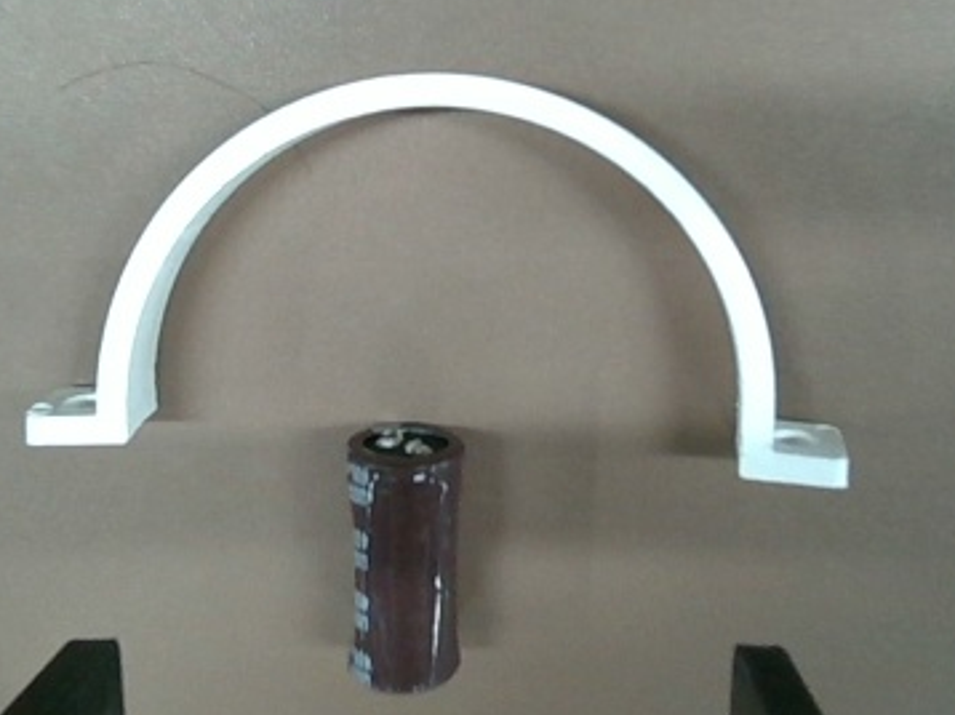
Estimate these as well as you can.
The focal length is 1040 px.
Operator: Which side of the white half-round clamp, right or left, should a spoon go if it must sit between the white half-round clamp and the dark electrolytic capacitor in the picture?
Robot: Right.
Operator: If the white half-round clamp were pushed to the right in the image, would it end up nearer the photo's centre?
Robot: Yes.
